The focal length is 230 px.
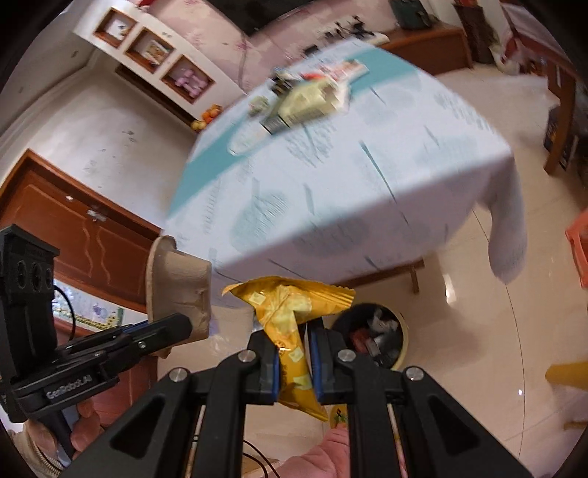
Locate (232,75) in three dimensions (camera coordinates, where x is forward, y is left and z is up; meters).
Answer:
(1.318, 0.498, 1.411)

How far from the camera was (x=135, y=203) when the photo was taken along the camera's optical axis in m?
1.881

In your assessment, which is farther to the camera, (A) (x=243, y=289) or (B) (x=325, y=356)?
(A) (x=243, y=289)

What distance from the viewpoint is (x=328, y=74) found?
344mm

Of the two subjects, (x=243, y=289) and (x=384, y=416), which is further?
(x=243, y=289)

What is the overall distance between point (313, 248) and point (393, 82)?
292 mm

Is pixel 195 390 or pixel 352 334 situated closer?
pixel 195 390

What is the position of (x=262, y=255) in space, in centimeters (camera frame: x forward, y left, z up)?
(27.4, 3.9, -0.2)

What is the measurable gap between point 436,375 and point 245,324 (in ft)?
3.029

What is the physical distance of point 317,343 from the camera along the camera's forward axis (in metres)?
0.085

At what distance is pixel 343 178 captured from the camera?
0.231 metres

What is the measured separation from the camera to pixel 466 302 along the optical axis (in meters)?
0.586

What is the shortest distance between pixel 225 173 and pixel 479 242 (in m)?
0.854

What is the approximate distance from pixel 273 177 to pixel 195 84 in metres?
1.750

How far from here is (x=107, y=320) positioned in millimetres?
1298

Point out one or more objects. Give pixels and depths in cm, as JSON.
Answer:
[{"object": "bin", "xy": [371, 335], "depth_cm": 67.9}, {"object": "floor", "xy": [477, 294], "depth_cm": 57.0}]

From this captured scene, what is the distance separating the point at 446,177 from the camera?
0.540 feet

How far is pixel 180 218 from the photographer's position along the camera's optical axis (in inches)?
18.17
